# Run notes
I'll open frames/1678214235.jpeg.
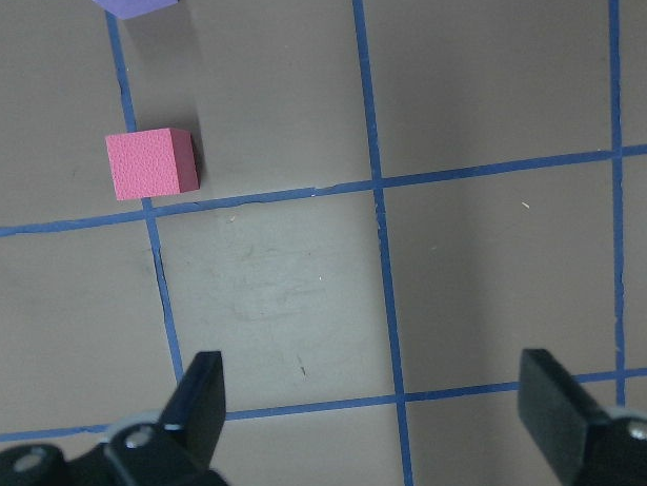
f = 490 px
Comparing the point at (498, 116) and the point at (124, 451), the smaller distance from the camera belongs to the point at (124, 451).
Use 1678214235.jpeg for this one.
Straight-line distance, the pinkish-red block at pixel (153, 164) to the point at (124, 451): 38.5 centimeters.
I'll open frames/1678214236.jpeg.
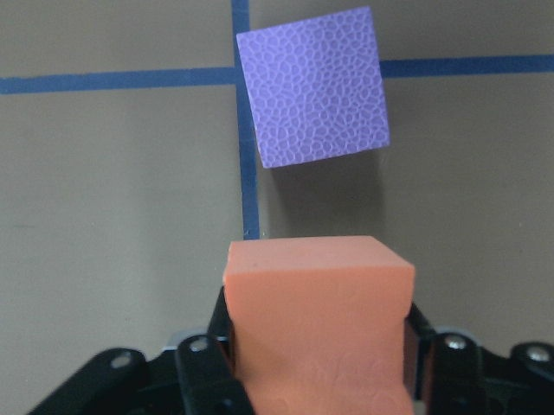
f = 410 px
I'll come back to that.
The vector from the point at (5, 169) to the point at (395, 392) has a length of 25.3 centimeters.
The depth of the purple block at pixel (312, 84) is 17.5 centimeters.
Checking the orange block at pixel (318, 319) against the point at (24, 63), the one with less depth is the orange block at pixel (318, 319).
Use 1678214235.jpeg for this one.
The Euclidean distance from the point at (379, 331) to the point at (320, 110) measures 23.9 centimeters.
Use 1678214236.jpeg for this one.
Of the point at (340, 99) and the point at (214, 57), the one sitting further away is the point at (214, 57).
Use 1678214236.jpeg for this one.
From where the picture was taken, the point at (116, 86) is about 23.9 centimeters away.
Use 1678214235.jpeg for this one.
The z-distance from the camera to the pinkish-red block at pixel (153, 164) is 44.6 centimeters.
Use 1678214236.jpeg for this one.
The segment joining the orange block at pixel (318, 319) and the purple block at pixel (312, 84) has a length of 9.9 centimeters.
